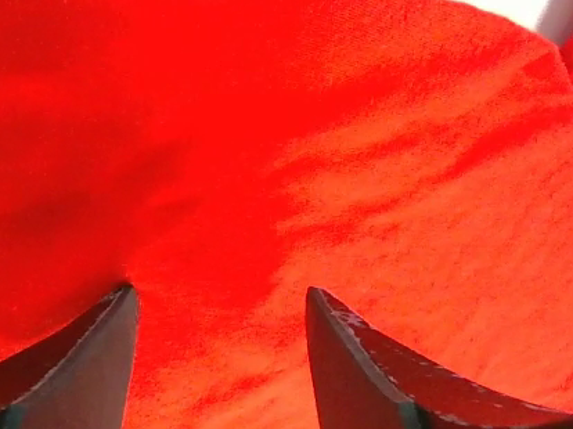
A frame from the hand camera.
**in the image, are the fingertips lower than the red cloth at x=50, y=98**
yes

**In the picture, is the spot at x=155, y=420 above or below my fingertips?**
below

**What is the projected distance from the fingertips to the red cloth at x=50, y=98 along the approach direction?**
approximately 0.7 inches

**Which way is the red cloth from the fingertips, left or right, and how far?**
left 1.4 inches

